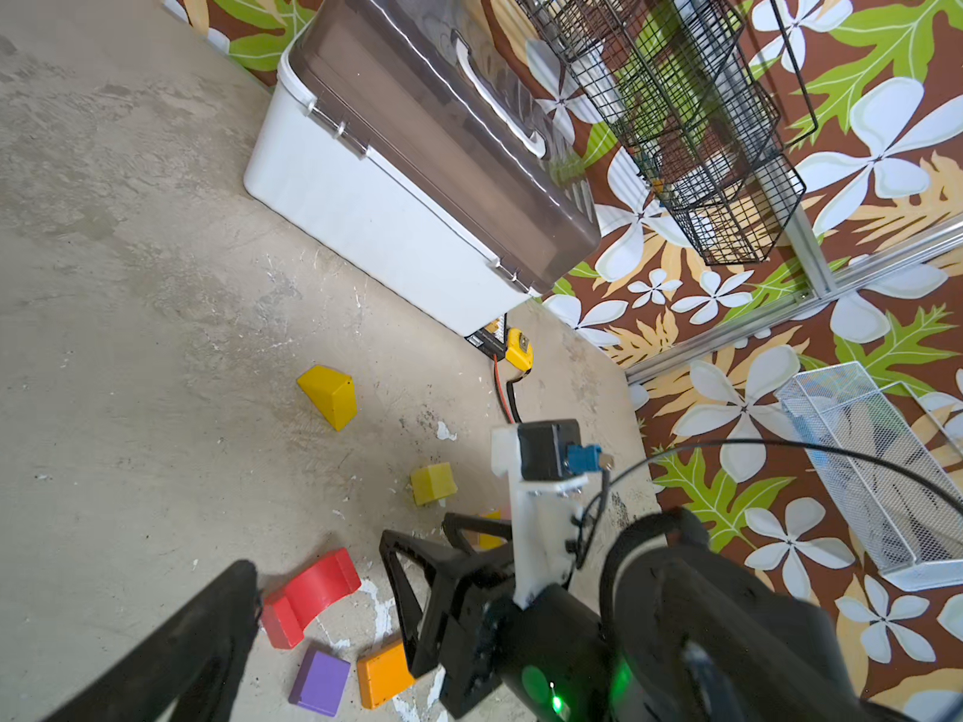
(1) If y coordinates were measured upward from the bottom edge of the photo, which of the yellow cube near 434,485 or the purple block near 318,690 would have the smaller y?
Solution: The purple block
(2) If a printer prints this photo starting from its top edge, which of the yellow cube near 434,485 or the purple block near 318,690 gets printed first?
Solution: The yellow cube
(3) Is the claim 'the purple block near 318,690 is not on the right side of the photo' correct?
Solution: Yes
